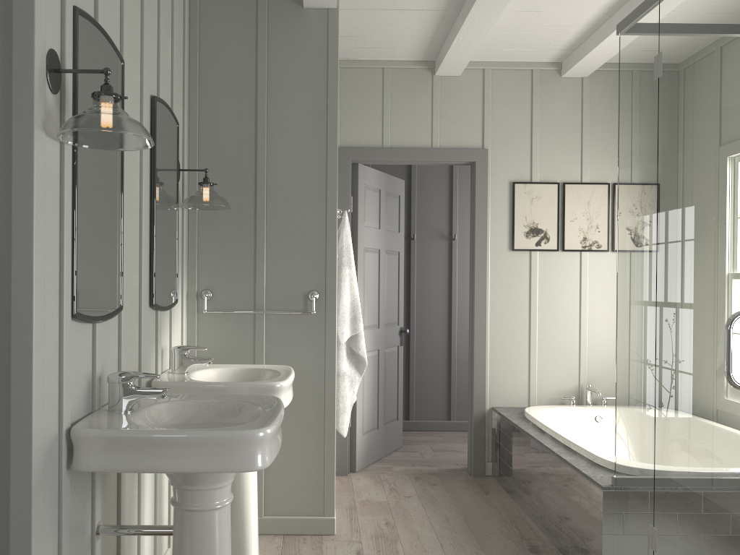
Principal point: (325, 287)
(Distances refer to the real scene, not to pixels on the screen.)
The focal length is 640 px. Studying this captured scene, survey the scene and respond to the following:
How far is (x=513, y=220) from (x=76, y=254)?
3.23 metres

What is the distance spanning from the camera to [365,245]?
14.5 feet

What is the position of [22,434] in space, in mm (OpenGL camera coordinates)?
(-703, -342, -1484)

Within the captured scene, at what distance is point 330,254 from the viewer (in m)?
3.26

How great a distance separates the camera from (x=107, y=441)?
65.0 inches

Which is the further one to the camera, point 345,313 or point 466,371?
point 466,371

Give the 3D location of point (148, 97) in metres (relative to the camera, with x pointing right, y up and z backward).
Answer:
(-0.69, 0.74, -2.48)

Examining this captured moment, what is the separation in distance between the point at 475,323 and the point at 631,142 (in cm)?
196

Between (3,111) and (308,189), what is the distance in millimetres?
1894

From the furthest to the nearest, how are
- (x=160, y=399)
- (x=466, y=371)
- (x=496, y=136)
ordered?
(x=466, y=371) → (x=496, y=136) → (x=160, y=399)

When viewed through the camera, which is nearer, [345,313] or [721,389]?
[721,389]

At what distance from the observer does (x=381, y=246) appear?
466 cm

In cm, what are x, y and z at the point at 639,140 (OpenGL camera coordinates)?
(120, 56, -245)

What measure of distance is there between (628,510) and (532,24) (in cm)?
266

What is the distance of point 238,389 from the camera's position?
2460 mm

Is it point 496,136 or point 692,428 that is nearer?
point 692,428

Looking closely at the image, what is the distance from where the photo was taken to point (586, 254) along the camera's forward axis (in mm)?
4291

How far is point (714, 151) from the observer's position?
6.49 ft

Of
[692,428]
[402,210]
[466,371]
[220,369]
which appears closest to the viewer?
[692,428]

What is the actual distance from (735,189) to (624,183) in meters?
0.70

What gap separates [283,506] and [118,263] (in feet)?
5.76

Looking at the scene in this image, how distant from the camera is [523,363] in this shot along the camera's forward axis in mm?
4300

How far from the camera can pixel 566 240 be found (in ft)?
14.1
